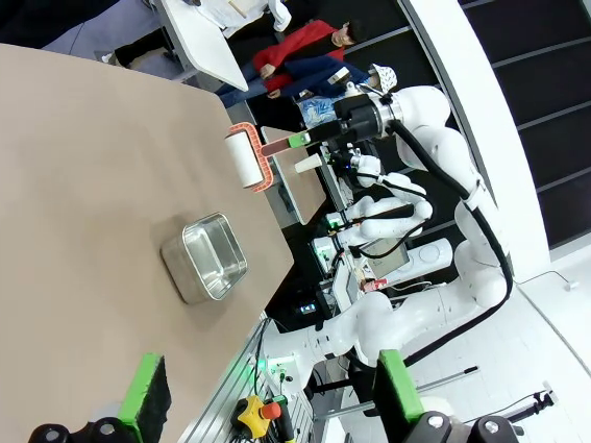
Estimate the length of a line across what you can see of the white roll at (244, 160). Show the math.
True span ≈ 9.8 cm
Endpoints: (235, 135), (254, 183)
Span in the image = √((254 - 235)² + (183 - 135)²) = 52 px
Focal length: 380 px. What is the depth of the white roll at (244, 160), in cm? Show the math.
Distance from the camera = focal length × true span / span in the image = 380 × 9.8 / 52 = 71.6 cm
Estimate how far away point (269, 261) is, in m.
1.00
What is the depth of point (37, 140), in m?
0.40
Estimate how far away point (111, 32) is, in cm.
216.6
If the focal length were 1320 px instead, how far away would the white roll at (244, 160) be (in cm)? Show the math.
Distance from the camera = focal length × true span / span in the image = 1320 × 9.8 / 52 = 248.8 cm
